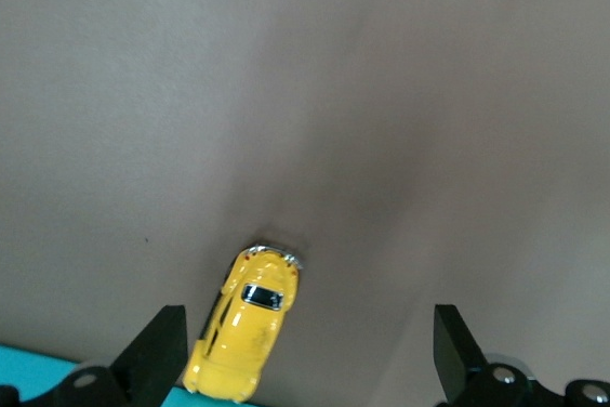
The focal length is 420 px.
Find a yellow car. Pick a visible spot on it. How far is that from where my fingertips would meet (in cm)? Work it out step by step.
Where the fingertips would meet: at (311, 312), depth ≈ 16.4 cm
Yellow car: at (231, 350), depth ≈ 26.3 cm
Forward = object depth - fingertip depth = 26.3 - 16.4 = 9.9 cm
Right of the fingertips ≈ -5.6 cm
Down from the fingertips ≈ 6.1 cm
Total distance = √(forward² + right² + down²) = √(9.9² + (-5.6)² + 6.1²) = 12.9 cm
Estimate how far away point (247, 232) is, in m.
0.281
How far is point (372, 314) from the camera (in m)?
0.311
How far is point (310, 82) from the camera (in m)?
0.273
